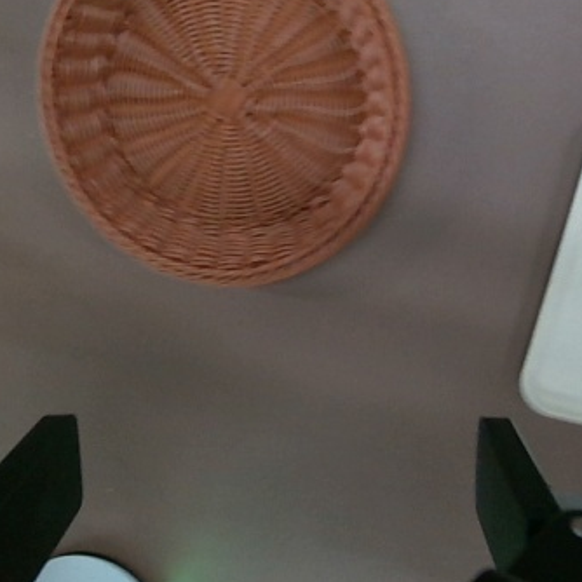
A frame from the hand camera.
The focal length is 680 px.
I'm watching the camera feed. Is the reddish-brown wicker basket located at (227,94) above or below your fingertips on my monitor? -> Above
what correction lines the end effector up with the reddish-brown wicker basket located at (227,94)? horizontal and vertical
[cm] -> Left 7.3cm, then up 8.0cm
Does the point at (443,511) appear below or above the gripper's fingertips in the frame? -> Below
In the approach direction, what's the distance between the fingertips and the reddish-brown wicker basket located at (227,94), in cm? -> 41.3cm
